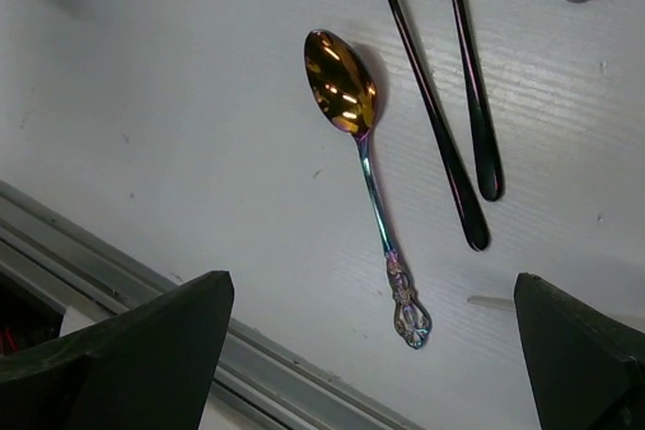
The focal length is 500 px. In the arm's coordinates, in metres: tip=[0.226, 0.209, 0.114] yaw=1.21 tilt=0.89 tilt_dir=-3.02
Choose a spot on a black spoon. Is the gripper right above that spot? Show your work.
Black spoon: pixel (464, 199)
Going straight down, the gripper lands at: (480, 241)
Error right in the image ≈ -0.007 m
Error up in the image ≈ 0.019 m
Image right, in the arm's axes = (cos(yaw), sin(yaw)) = (cos(1.21), sin(1.21)) = (0.353, 0.936)
Image up, in the arm's axes = (-sin(yaw), cos(yaw)) = (-0.936, 0.353)
Move = error right * image right + error up * image up = -0.007 * (0.353, 0.936) + 0.019 * (-0.936, 0.353) = (-0.020, 0.000) m
Goal = tip + move = (0.226, 0.209) + (-0.020, 0.000) = (0.206, 0.209) m
Distance to move = sqrt((-0.020)^2 + 0.000^2) = 0.02000 m
Lined up (within 0.02 m)? 0.02000 >= 0.02, so no
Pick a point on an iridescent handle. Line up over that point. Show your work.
Iridescent handle: pixel (411, 319)
Going straight down, the gripper lands at: (480, 241)
Error right in the image ≈ -0.036 m
Error up in the image ≈ -0.043 m
Image right, in the arm's axes = (cos(yaw), sin(yaw)) = (cos(1.21), sin(1.21)) = (0.353, 0.936)
Image up, in the arm's axes = (-sin(yaw), cos(yaw)) = (-0.936, 0.353)
Move = error right * image right + error up * image up = -0.036 * (0.353, 0.936) + (-0.043) * (-0.936, 0.353) = (0.028, -0.049) m
Goal = tip + move = (0.226, 0.209) + (0.028, -0.049) = (0.254, 0.160) m
Distance to move = sqrt(0.028^2 + (-0.049)^2) = 0.056 m
Already lined up (within 0.02 m)? 0.056 >= 0.02, so no
